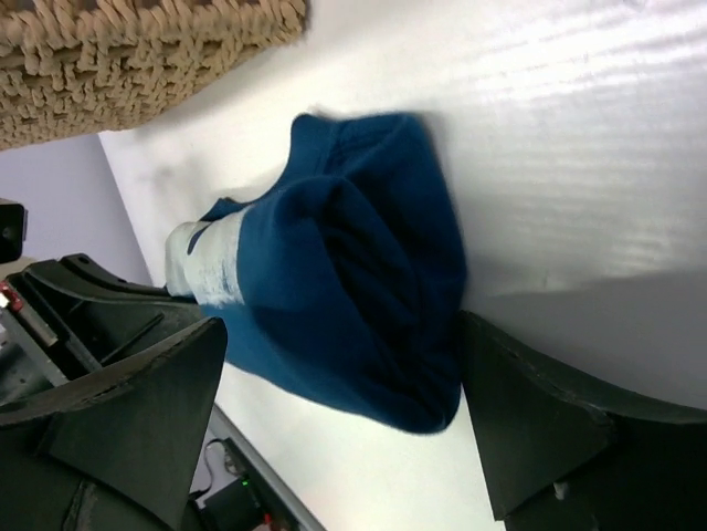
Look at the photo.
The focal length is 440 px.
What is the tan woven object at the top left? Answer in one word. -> Basket
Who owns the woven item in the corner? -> I can't tell from the photo who owns it.
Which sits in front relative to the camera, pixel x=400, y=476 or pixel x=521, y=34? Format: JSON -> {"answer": "pixel x=521, y=34"}
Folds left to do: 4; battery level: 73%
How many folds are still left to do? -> There are 4 folds left to do.
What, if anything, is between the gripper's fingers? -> A blue and white cloth.
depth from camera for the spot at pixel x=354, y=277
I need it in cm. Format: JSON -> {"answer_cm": 13.5}
